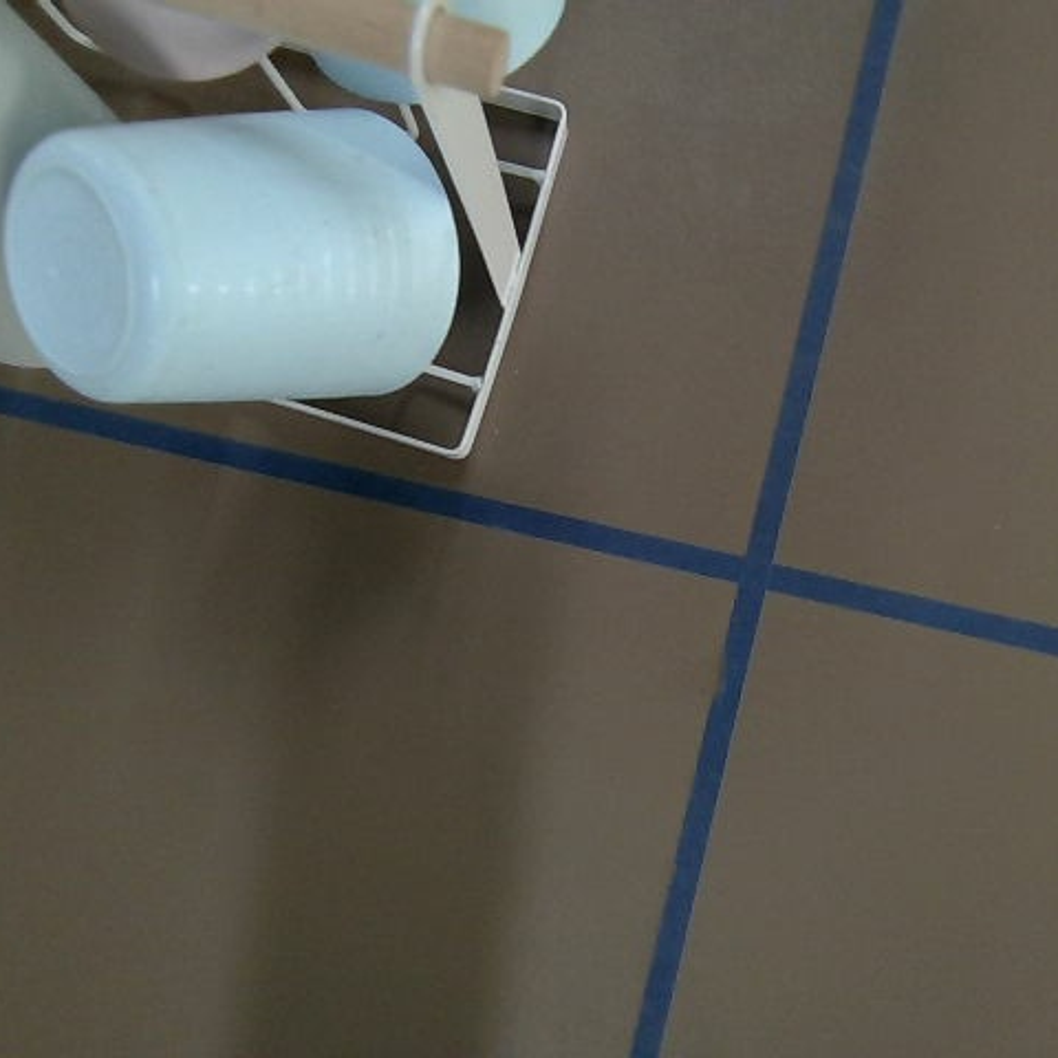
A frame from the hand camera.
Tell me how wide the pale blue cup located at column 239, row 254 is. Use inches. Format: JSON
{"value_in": 2.5}
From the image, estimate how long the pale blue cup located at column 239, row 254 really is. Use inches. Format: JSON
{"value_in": 3.9}
